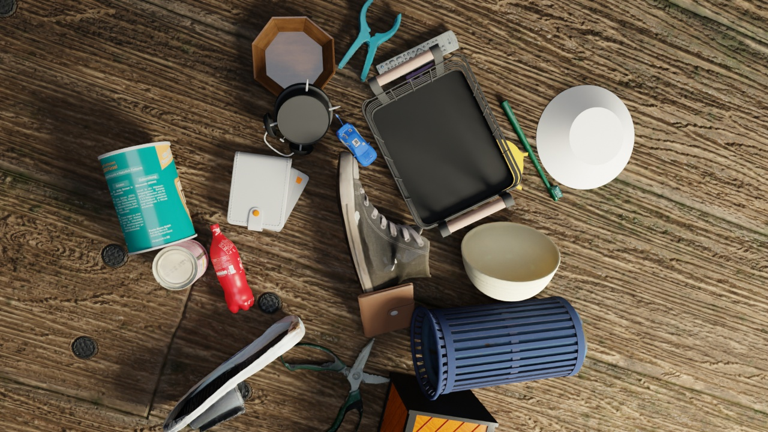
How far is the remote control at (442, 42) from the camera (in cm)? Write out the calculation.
Edges: (376, 77), (456, 38)
Physical size across the line of sight ≈ 14.3 cm
Size in pixels = sqrt((456 - 376)^2 + (77 - 38)^2) = 89 px
Focal length ≈ 550 px
Depth = focal length * physical size / size in pixels = 550 * 14.3 / 89 = 88.4 cm
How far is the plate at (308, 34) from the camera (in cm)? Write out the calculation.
Edges: (252, 55), (334, 55)
Physical size across the line of sight ≈ 12.7 cm
Size in pixels = 334 - 252 = 82 px
Depth = focal length * physical size / size in pixels = 550 * 12.7 / 82 = 85.2 cm
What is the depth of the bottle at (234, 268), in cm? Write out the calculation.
Edges: (213, 224), (243, 310)
Physical size across the line of sight ≈ 14.2 cm
Size in pixels = sqrt((243 - 213)^2 + (310 - 224)^2) = 91 px
Depth = focal length * physical size / size in pixels = 550 * 14.2 / 91 = 85.8 cm
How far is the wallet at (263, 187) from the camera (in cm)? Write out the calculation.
Edges: (232, 170), (308, 180)
Physical size across the line of sight ≈ 12.0 cm
Size in pixels = sqrt((308 - 232)^2 + (180 - 170)^2) = 77 px
Depth = focal length * physical size / size in pixels = 550 * 12.0 / 77 = 85.7 cm
